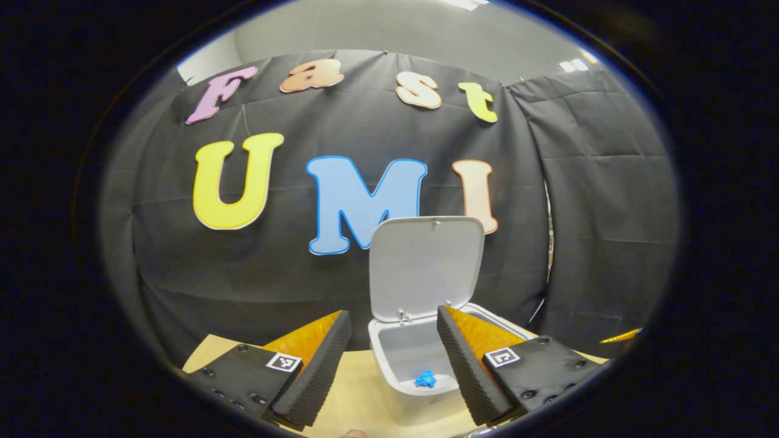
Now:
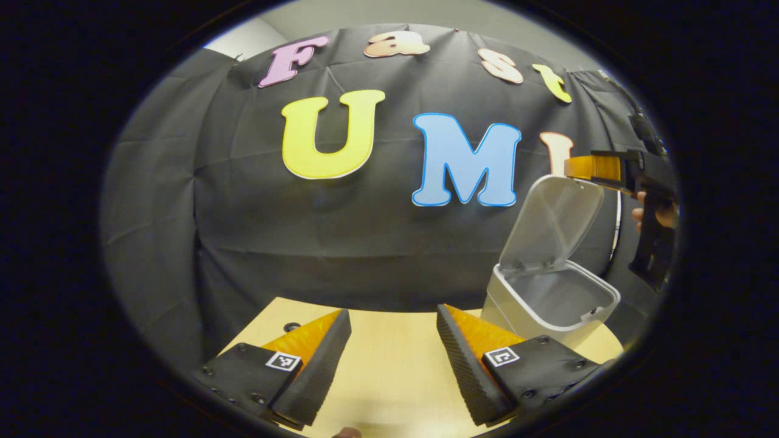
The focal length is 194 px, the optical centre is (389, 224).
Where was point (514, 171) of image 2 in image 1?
[419, 209]
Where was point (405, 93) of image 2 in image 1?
[306, 133]
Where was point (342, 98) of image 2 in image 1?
[245, 143]
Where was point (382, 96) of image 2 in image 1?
[280, 140]
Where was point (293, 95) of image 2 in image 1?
[210, 135]
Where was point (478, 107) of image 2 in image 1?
[379, 143]
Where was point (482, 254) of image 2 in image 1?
hidden
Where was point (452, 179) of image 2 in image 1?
[349, 226]
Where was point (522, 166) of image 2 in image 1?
[430, 202]
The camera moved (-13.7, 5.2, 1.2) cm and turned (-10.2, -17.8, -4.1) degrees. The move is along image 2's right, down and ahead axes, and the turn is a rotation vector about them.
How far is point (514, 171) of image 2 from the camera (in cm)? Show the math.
Same point in image 1: (419, 209)
Lens distortion: too large to triangulate
Depth by eye ≈ 55.1 cm
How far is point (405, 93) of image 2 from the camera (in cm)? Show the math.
Same point in image 1: (306, 133)
Lens distortion: too large to triangulate
Depth by eye ≈ 52.0 cm
